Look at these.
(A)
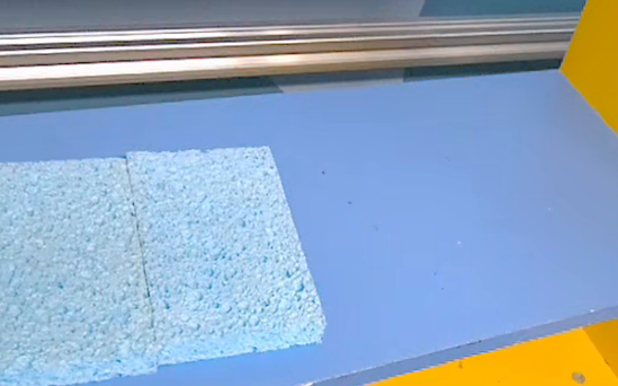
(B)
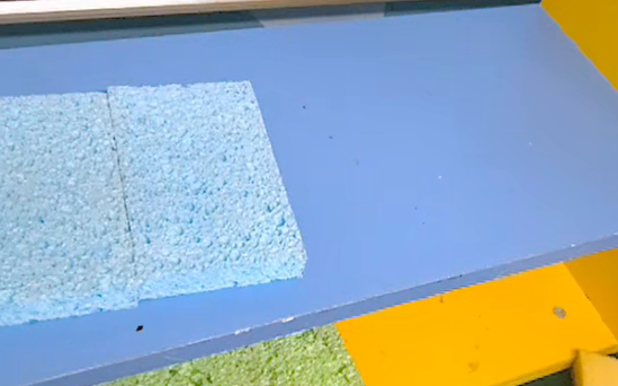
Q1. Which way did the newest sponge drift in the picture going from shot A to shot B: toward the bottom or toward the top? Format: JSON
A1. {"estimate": "toward the top"}

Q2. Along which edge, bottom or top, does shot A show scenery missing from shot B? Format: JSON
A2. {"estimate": "top"}

